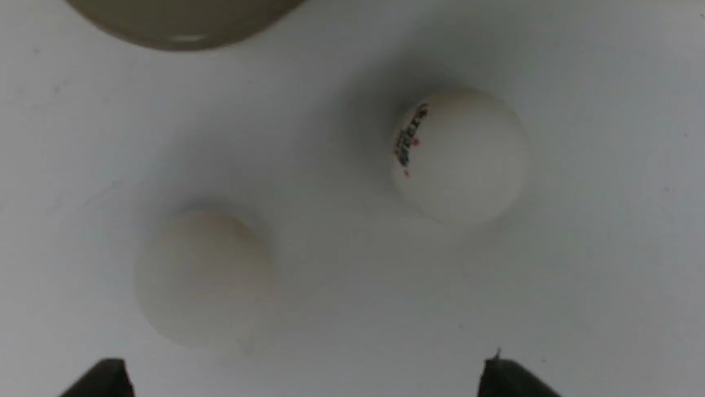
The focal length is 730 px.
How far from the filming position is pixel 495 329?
0.774 feet

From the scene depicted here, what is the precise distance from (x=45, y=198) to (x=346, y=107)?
0.103 meters

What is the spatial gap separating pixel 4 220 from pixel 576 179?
18.6 centimetres

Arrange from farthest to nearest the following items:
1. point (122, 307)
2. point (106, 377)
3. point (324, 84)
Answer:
point (324, 84) > point (122, 307) > point (106, 377)

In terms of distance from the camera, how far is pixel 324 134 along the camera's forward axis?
244 millimetres

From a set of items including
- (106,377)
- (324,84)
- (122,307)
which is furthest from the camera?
(324,84)

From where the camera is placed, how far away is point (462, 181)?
0.208m

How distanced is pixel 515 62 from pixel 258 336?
0.125 metres

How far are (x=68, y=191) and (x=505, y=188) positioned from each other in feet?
0.449

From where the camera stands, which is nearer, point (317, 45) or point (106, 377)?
point (106, 377)

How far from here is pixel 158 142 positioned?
0.784ft

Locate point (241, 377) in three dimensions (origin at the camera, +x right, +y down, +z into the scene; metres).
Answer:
(-0.034, 0.056, 0.226)

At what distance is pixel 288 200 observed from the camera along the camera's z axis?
0.783 ft

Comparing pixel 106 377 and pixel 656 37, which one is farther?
pixel 656 37

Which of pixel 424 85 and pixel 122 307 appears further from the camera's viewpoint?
pixel 424 85

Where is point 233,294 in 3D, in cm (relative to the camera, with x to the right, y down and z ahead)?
(-3.7, 3.1, 22.9)

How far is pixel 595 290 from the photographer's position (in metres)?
0.241

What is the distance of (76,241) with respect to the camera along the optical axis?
9.06 inches

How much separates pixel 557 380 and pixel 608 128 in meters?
0.084

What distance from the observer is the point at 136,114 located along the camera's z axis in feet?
0.788

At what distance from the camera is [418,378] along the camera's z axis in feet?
0.757

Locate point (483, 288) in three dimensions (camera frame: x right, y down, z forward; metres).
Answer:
(0.042, 0.029, 0.238)
